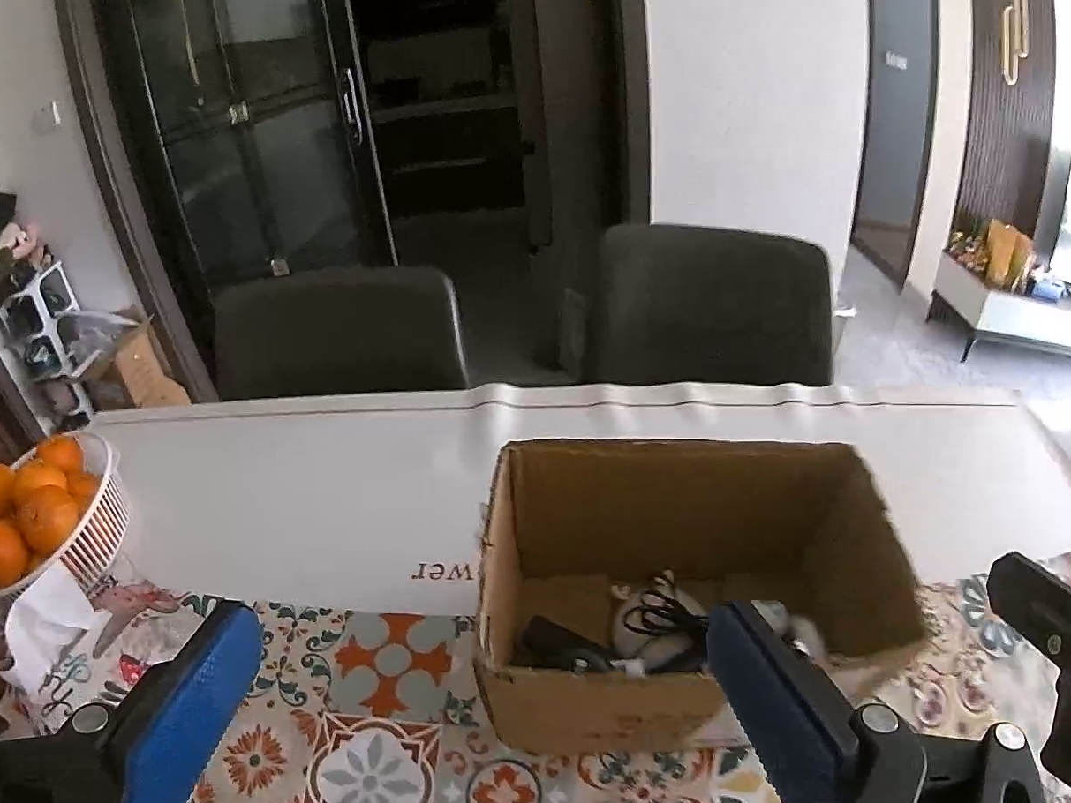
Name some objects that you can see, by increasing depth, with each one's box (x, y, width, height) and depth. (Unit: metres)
1. black cable: [622, 585, 84, 52], 0.341 m
2. brown cardboard box: [475, 440, 451, 314], 0.349 m
3. orange fruit: [16, 485, 66, 72], 0.405 m
4. orange fruit: [12, 458, 55, 49], 0.436 m
5. orange fruit: [67, 472, 34, 37], 0.500 m
6. orange fruit: [35, 434, 49, 42], 0.522 m
7. dark gray chair: [215, 267, 254, 133], 0.682 m
8. dark gray chair: [585, 224, 248, 162], 0.724 m
9. brown cardboard box: [85, 325, 106, 85], 1.549 m

